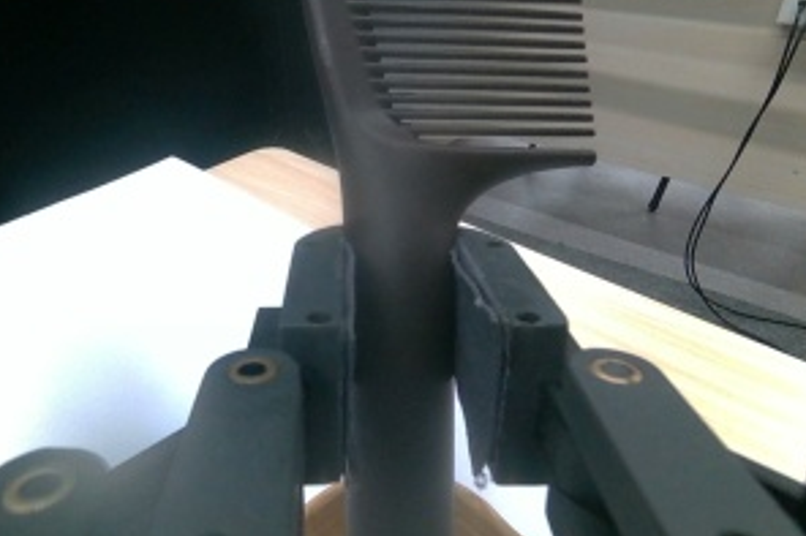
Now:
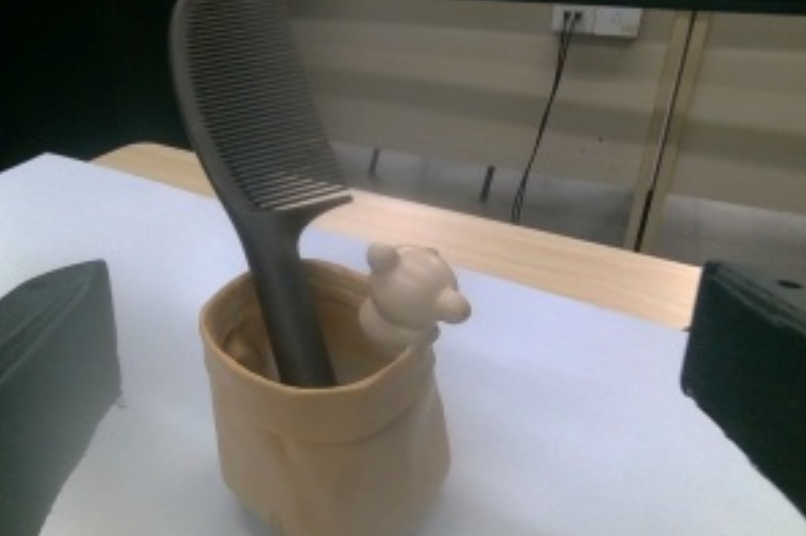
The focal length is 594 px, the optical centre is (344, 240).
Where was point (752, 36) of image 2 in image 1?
out of view
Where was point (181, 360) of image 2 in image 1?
hidden
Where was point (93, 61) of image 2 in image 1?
[249, 37]
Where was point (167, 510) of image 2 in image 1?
out of view
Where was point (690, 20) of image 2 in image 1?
out of view
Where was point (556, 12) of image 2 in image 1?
[787, 2]
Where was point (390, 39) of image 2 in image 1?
hidden
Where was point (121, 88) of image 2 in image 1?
[273, 65]
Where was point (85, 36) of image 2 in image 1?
[244, 11]
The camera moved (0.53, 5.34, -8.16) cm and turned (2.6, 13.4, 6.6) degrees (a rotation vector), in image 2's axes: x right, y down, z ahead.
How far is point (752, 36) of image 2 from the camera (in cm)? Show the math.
Same point in image 1: out of view, so can't triangulate
Estimated depth ≈ 110.6 cm
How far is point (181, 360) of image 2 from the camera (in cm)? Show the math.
Same point in image 1: hidden, so can't triangulate
Estimated depth ≈ 29.3 cm
